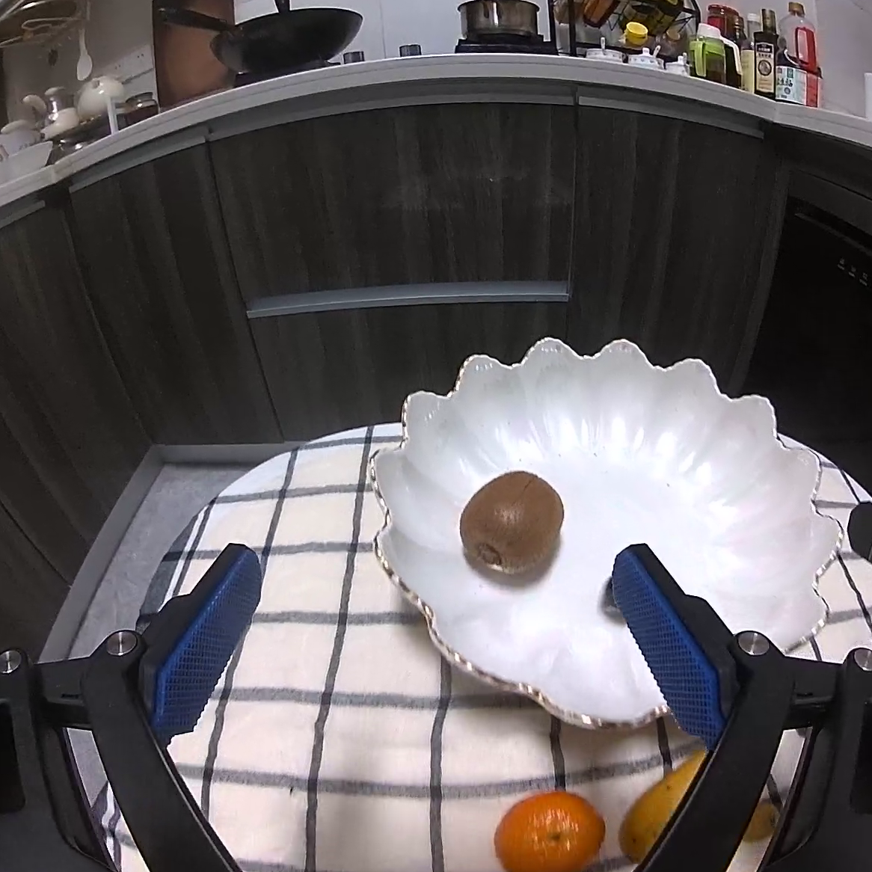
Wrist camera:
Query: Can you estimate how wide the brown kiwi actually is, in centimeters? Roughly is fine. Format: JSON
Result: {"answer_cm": 6}
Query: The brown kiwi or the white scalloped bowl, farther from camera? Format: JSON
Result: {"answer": "white scalloped bowl"}
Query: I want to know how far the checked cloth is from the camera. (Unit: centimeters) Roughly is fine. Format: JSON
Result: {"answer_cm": 23}
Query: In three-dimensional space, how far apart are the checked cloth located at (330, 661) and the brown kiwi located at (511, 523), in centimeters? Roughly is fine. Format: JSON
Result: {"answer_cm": 13}
